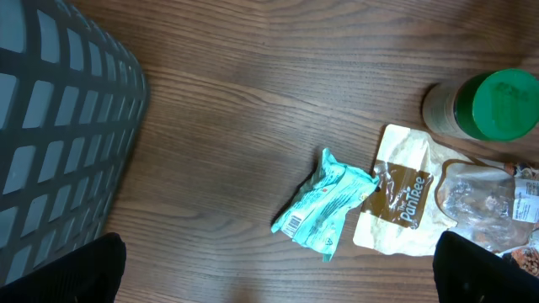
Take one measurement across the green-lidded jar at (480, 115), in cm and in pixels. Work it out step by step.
Actual span ≈ 6.1 cm
Endpoints: (480, 74), (480, 139)
Span in the image = 139 − 74 = 65 px
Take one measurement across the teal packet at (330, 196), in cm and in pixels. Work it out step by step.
Actual span ≈ 11.2 cm
Endpoints: (300, 244), (350, 165)
Span in the image = √((350 − 300)² + (244 − 165)²) = 93 px
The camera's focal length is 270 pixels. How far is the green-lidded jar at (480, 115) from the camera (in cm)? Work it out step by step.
Distance from the camera = focal length × actual span ÷ span in the image = 270 × 6.1 ÷ 65 = 25.3 cm
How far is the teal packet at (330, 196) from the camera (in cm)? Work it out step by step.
Distance from the camera = focal length × actual span ÷ span in the image = 270 × 11.2 ÷ 93 = 32.5 cm
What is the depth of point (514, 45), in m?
0.321
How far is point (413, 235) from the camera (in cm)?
33.5
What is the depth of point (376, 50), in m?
0.320
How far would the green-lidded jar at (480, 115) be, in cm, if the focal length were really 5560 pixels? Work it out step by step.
Distance from the camera = focal length × actual span ÷ span in the image = 5560 × 6.1 ÷ 65 = 521.8 cm
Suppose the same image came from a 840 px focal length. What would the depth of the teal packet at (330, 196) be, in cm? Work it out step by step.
Distance from the camera = focal length × actual span ÷ span in the image = 840 × 11.2 ÷ 93 = 101.2 cm
